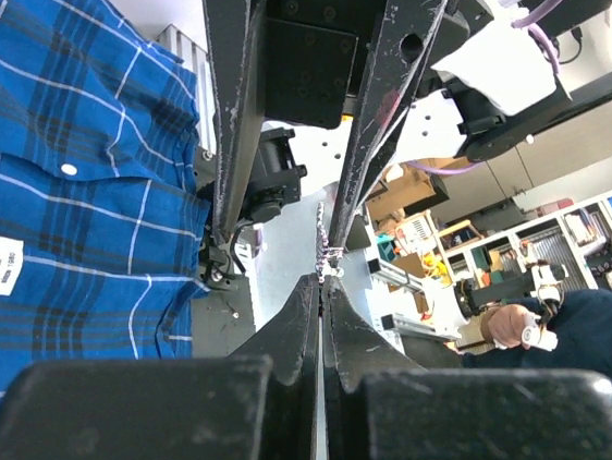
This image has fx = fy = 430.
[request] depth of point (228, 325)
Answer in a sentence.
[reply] It's roughly 19.6 in from the lens.
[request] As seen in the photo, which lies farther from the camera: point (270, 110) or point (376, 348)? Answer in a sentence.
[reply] The more distant is point (270, 110).
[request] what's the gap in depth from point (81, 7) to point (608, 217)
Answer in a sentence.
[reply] Point (608, 217) sits 103.5 in further back.
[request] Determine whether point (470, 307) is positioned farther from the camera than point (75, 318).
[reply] Yes
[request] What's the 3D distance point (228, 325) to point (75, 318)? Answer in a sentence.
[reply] My estimate is 7.2 in.
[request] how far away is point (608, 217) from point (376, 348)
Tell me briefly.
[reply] Roughly 147.9 in in a straight line.
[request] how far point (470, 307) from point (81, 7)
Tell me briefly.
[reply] Straight line: 39.7 in.
